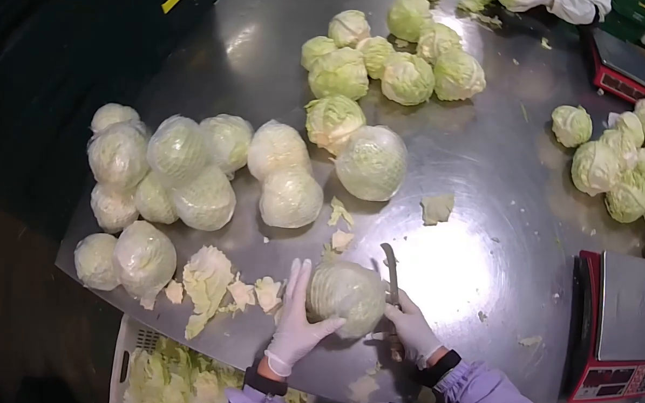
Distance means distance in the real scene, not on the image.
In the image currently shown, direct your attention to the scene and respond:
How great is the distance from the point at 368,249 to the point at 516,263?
0.307 metres

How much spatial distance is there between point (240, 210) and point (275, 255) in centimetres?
12.9

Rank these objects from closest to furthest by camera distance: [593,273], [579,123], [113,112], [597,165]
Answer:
1. [593,273]
2. [597,165]
3. [579,123]
4. [113,112]

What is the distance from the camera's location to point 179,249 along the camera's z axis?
0.668 meters

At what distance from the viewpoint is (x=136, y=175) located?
0.569 m

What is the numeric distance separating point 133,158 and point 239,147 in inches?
8.56

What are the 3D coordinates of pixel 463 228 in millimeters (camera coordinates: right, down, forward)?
(283, 57, 626)

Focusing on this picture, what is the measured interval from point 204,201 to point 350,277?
296 mm

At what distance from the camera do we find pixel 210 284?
61.9cm

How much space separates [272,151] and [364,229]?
23.5 centimetres

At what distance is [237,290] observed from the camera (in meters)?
0.604

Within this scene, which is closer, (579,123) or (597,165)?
(597,165)

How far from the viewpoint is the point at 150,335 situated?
926 millimetres

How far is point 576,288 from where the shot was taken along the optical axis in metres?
0.535

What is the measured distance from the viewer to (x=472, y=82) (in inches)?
26.59

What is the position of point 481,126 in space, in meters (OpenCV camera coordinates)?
(0.383, -0.180, 0.721)

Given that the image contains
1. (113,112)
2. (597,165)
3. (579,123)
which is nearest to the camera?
(597,165)

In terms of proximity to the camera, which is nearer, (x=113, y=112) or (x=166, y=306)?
(x=166, y=306)

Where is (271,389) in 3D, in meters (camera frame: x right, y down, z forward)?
(-0.075, 0.257, 0.400)

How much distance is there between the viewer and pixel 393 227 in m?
0.639

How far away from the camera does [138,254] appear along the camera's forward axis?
532mm

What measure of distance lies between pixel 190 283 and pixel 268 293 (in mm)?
158
